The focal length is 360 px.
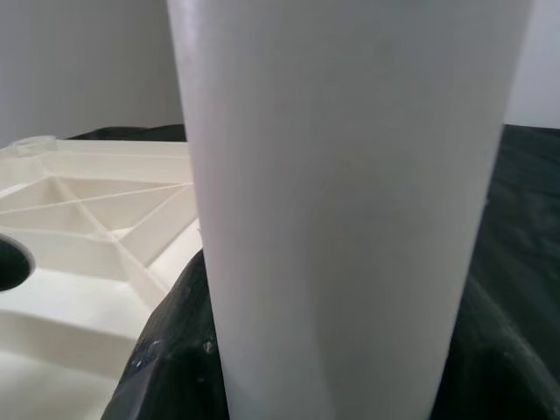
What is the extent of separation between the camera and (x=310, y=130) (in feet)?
0.150

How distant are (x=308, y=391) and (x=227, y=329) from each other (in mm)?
16

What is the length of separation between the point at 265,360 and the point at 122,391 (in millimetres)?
23

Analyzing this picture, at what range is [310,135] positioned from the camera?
0.046 metres

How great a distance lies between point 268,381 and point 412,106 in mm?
46

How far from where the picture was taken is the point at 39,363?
0.750 feet

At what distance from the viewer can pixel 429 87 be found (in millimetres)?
44

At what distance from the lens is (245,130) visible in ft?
0.161

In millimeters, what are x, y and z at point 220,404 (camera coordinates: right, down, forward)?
(-10, 35, 61)

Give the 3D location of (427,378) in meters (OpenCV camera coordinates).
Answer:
(0.024, 0.029, 0.058)

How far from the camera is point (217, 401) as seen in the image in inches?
2.36

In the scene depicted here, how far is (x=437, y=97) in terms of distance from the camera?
0.045 metres

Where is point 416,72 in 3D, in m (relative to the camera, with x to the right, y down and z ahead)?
(0.017, -0.016, 0.043)

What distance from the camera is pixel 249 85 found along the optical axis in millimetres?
46

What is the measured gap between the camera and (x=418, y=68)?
0.141 feet

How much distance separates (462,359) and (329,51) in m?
0.052

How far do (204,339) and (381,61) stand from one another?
0.049 metres
